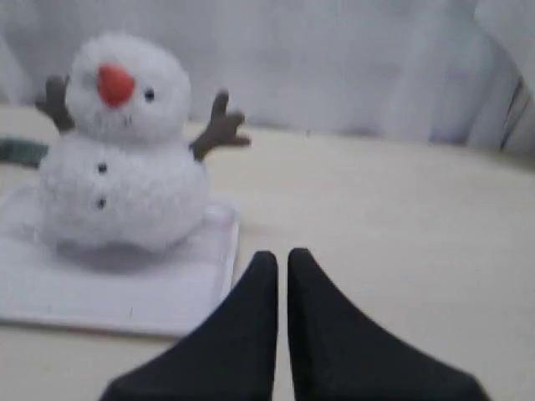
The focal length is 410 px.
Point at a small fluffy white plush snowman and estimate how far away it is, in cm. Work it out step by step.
Position in the image: (123, 181)
Edges: (120, 242), (132, 36)
Span in the image = sqrt((132 - 120)^2 + (242 - 36)^2) = 206 px
Real span ≈ 18.6 cm
Distance from the camera = focal length * real span / span in the image = 410 * 18.6 / 206 = 37.0 cm
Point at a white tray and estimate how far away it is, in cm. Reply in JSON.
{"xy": [123, 290], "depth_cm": 37.4}
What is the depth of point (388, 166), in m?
0.66
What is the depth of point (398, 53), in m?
0.68
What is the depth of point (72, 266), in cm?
39.1
